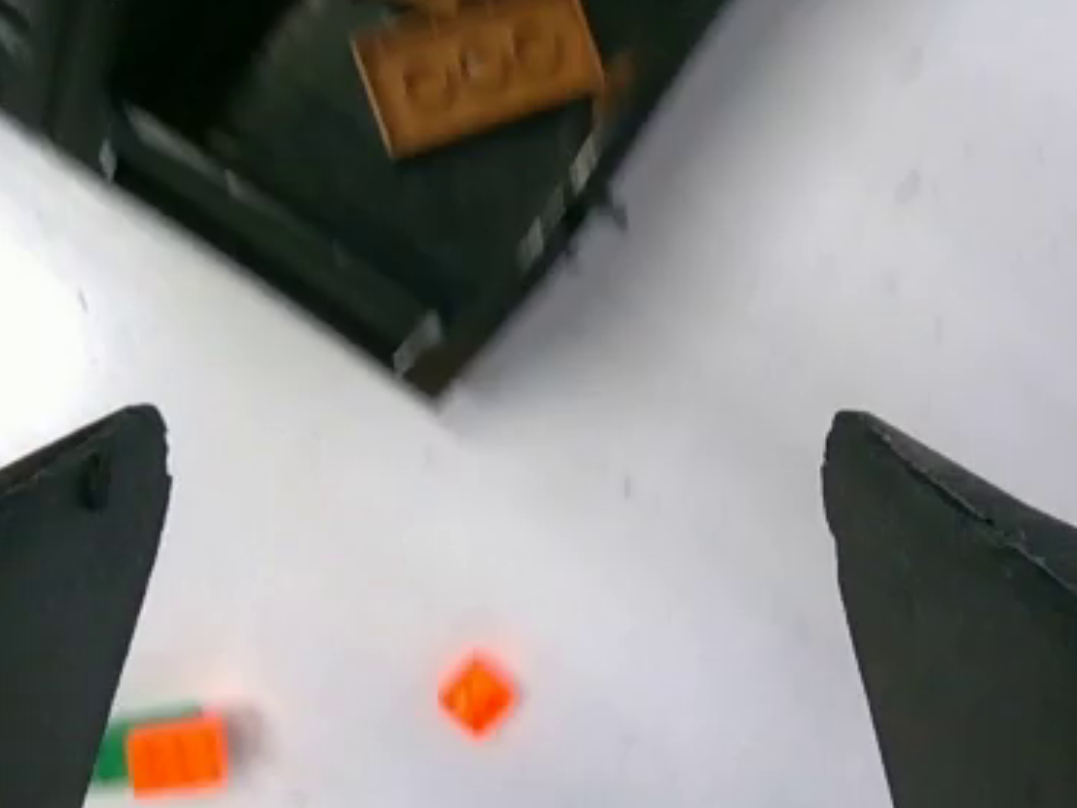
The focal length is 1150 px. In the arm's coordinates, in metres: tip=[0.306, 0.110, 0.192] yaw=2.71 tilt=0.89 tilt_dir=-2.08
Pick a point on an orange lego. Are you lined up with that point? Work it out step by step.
Orange lego: at (173, 756)
Where the gripper would land if lowered vertically: (466, 373)
Gap right in the image ≈ -0.078 m
Gap up in the image ≈ -0.104 m
Image right, in the arm's axes = (cos(yaw), sin(yaw)) = (cos(2.71), sin(2.71)) = (-0.908, 0.418)
Image up, in the arm's axes = (-sin(yaw), cos(yaw)) = (-0.418, -0.908)
Move = gap right * image right + gap up * image up = -0.078 * (-0.908, 0.418) + (-0.104) * (-0.418, -0.908) = (0.114, 0.062) m
Goal = tip + move = (0.306, 0.110) + (0.114, 0.062) = (0.420, 0.172) m
Length of the move = sqrt(0.114^2 + 0.062^2) = 0.130 m
Lined up (within 0.02 m)? 0.130 >= 0.02, so no
